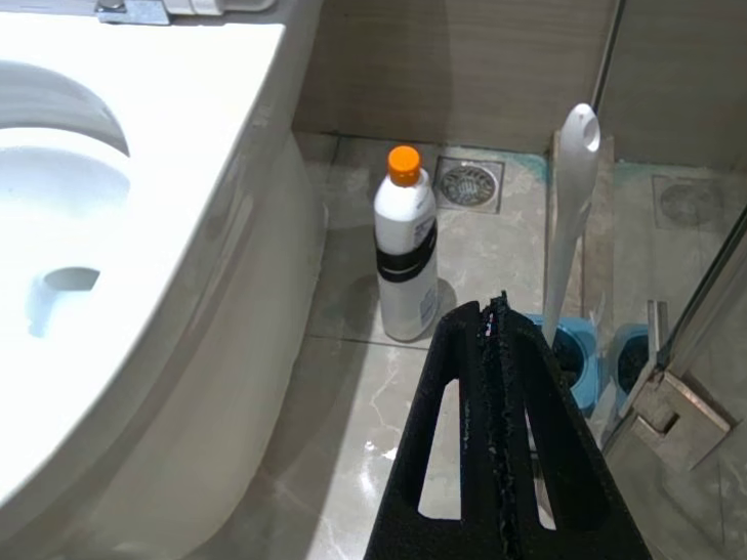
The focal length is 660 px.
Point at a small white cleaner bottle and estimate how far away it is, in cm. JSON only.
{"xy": [406, 201], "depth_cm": 64.4}
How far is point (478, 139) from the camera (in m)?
0.982
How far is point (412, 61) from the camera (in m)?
0.881
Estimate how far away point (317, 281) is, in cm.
88.3
